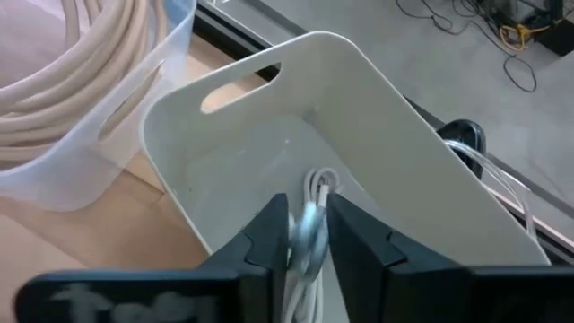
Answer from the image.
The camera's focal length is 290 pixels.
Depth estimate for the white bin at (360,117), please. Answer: 0.207 m
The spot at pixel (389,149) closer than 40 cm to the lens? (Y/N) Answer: Y
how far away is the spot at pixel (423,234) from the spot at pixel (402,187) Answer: 0.043 m
